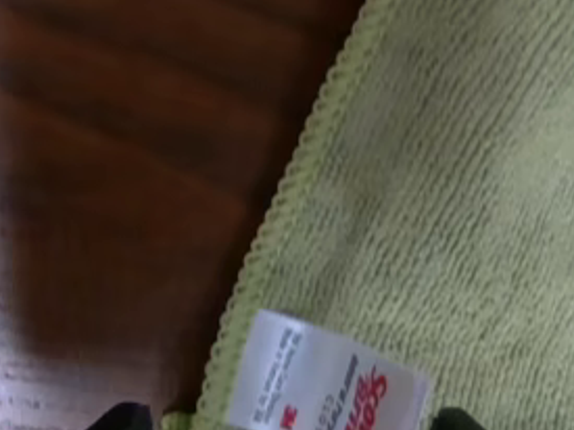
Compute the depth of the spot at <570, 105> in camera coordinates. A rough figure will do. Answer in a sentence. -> The spot at <570, 105> sits about 13 cm away.
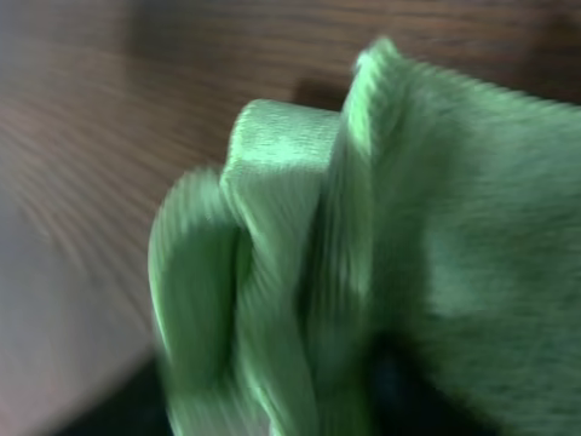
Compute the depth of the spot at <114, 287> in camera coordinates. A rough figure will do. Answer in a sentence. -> The spot at <114, 287> sits about 23 cm away.
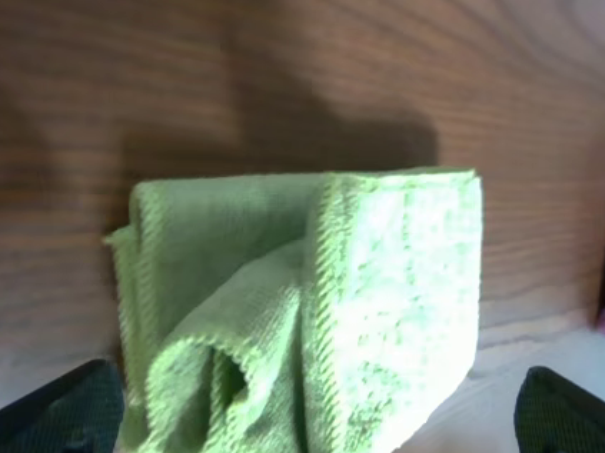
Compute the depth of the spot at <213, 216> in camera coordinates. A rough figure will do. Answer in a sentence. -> The spot at <213, 216> sits about 13 cm away.
